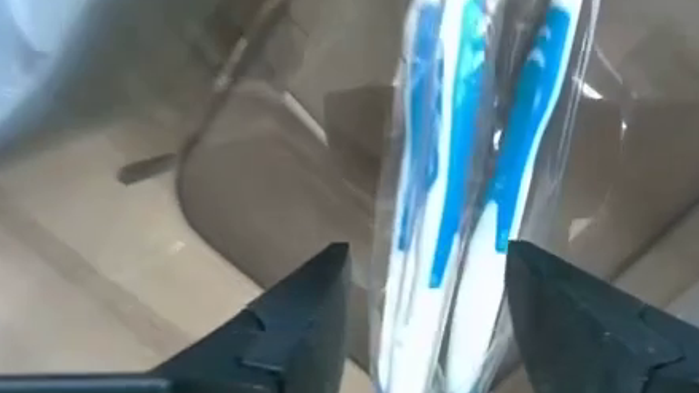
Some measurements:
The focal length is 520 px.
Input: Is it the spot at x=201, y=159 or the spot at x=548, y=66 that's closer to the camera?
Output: spot at x=548, y=66
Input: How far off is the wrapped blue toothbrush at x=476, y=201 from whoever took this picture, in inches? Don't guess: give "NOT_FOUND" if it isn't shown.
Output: 4.8
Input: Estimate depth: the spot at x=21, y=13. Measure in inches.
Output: 6.3
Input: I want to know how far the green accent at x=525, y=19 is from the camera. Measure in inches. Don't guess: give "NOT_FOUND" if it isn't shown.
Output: NOT_FOUND
